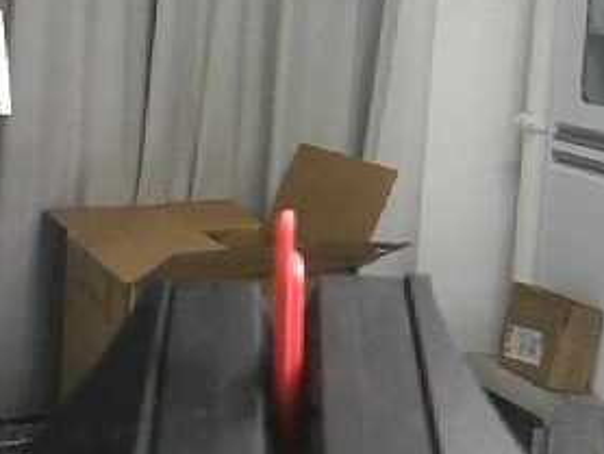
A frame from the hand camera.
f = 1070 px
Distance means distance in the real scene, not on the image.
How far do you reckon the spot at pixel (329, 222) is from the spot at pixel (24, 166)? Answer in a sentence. I'd say 0.73 metres.
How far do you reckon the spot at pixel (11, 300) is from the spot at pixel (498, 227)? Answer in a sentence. I'd say 1.26 metres.
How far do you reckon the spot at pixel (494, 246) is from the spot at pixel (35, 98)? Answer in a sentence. I'd say 1.25 metres.
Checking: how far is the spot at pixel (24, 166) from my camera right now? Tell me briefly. 2.51 metres, roughly.
